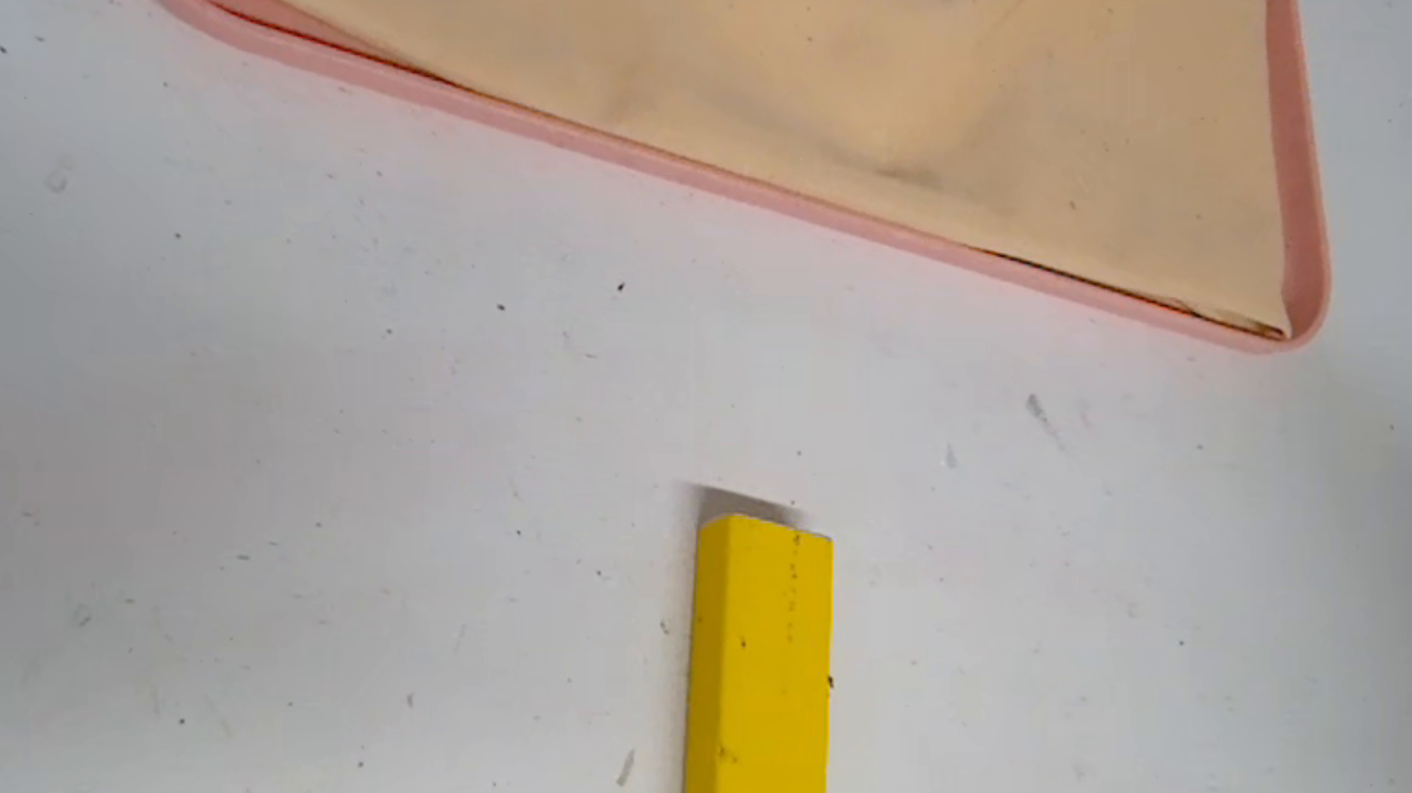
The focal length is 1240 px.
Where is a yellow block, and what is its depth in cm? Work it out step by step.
Pixel: (766, 569)
Endpoints: (684, 733), (827, 740)
Size in the image = sqrt((827 - 684)^2 + (740 - 733)^2) = 143 px
Actual size: about 3.3 cm
Distance = focal length * actual size / size in the image = 1240 * 3.3 / 143 = 28.6 cm
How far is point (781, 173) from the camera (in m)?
0.308
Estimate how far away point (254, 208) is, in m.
0.261
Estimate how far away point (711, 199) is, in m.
0.315
